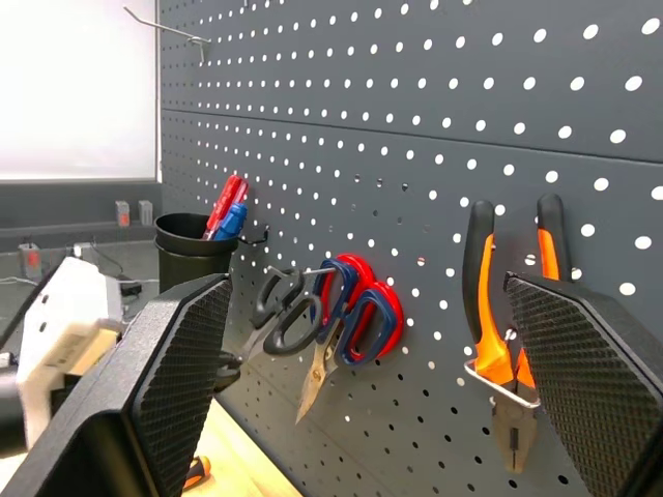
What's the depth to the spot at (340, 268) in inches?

The depth is 12.2 in.

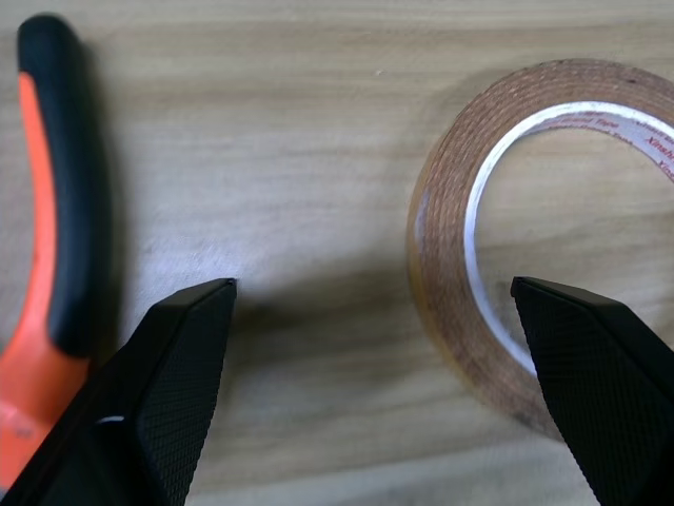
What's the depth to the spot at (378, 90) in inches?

The depth is 4.6 in.

